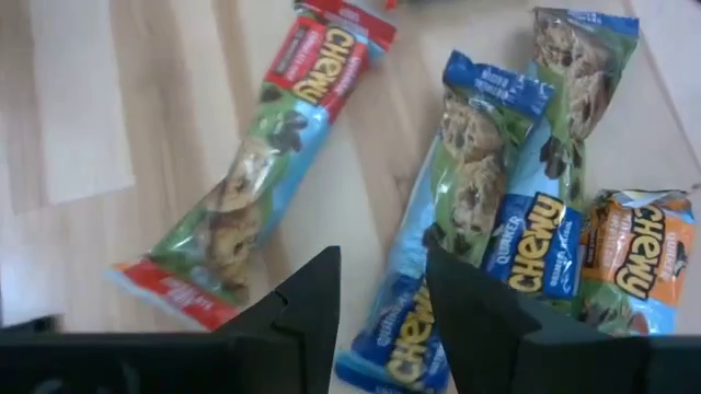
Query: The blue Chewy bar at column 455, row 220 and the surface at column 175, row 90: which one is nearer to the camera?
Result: blue Chewy bar at column 455, row 220
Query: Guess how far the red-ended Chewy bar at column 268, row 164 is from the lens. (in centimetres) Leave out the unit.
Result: 11.9
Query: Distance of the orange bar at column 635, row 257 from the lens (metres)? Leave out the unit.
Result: 0.121
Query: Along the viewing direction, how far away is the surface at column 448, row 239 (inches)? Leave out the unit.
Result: 4.6
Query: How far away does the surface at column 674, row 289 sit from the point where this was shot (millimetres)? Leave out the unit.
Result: 119
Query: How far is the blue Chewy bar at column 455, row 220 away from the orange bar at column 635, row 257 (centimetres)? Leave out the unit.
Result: 6.5
